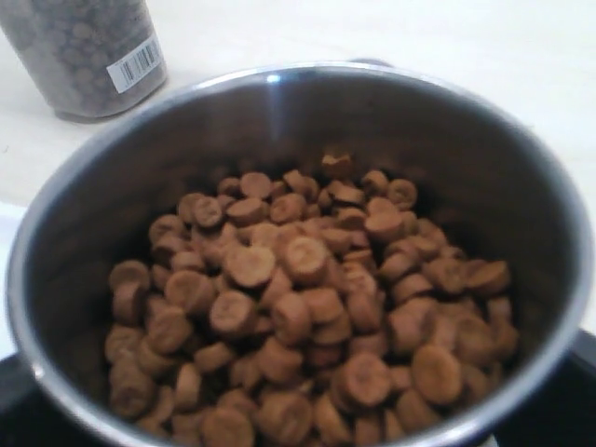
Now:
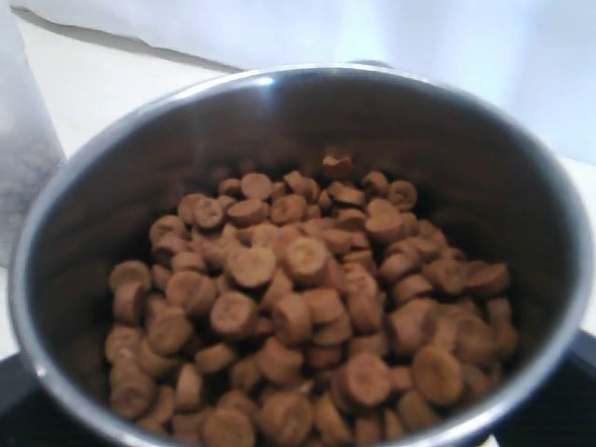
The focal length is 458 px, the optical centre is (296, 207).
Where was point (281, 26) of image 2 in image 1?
out of view
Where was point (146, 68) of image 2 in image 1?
out of view
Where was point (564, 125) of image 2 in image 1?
out of view
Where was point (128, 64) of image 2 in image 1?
out of view
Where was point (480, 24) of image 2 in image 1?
out of view
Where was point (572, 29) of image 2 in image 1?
out of view
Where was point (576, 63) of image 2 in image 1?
out of view
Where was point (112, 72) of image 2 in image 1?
out of view
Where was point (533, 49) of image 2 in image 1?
out of view
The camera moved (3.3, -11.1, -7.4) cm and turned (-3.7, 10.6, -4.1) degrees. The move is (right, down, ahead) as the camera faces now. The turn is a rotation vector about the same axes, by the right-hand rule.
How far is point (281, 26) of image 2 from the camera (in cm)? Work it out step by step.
In image 1: out of view, so can't triangulate
Estimated depth ≈ 44.0 cm
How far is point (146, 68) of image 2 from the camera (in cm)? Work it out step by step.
In image 1: out of view, so can't triangulate
Estimated depth ≈ 51.6 cm
